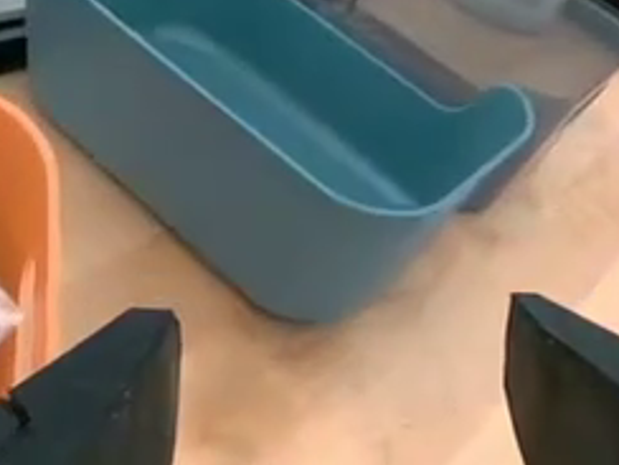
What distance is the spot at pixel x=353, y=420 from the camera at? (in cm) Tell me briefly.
The spot at pixel x=353, y=420 sits 30.5 cm from the camera.
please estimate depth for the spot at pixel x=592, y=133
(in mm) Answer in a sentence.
In this image, the depth of the spot at pixel x=592, y=133 is roughly 533 mm.
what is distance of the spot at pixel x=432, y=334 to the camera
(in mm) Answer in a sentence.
Relative to the camera, the spot at pixel x=432, y=334 sits at a depth of 352 mm.
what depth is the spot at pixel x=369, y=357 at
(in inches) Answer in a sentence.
From the lens, the spot at pixel x=369, y=357 is about 12.9 in away.
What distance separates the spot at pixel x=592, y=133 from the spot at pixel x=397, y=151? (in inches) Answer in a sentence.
The segment joining the spot at pixel x=592, y=133 and the spot at pixel x=397, y=151 has a length of 7.7 in.
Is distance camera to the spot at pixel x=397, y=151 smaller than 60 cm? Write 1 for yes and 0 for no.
1
